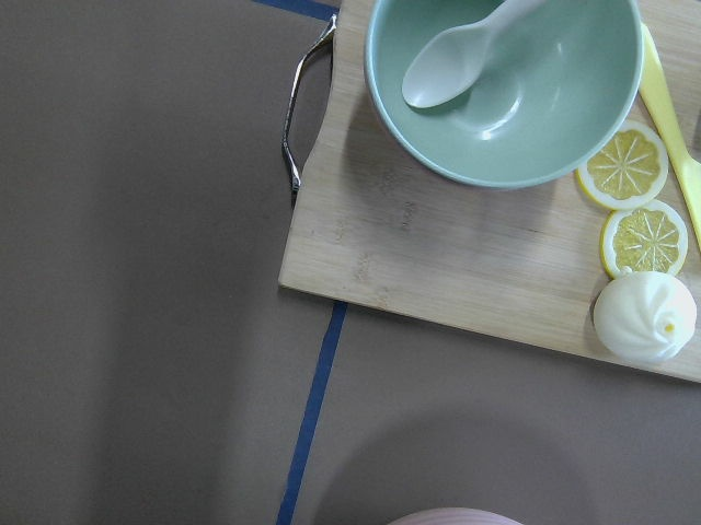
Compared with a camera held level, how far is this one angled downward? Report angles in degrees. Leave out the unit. 86
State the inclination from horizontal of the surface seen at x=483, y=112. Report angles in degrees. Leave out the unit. 6
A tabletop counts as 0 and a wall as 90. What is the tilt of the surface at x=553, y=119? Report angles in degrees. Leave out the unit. 51
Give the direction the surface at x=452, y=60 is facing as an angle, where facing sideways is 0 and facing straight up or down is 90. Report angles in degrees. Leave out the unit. 61
